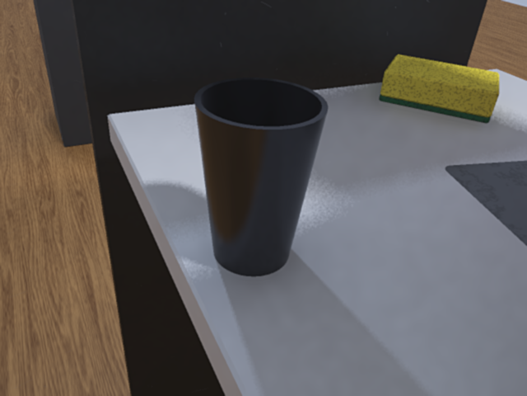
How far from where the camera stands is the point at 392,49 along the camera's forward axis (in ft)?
2.01

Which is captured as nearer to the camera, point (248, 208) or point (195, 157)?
point (248, 208)

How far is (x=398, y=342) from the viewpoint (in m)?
0.23

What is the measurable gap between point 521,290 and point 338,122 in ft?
0.77

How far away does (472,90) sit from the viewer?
0.46 m

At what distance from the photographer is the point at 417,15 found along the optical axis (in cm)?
60.1

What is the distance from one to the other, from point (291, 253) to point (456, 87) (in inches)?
11.53

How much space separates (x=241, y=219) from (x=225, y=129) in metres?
0.05

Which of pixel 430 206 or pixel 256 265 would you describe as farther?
pixel 430 206

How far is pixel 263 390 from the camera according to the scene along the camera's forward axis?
0.671ft

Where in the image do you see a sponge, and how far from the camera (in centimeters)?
[440, 87], 47.3 centimeters

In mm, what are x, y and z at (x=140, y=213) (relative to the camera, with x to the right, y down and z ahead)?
(-152, 19, 574)

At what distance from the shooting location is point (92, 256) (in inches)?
49.26

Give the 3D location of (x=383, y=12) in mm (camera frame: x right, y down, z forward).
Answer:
(148, -229, 576)

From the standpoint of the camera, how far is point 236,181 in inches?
8.77

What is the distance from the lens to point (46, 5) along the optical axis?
1.47m

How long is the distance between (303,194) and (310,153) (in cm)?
2.8

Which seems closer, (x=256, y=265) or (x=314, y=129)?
(x=314, y=129)
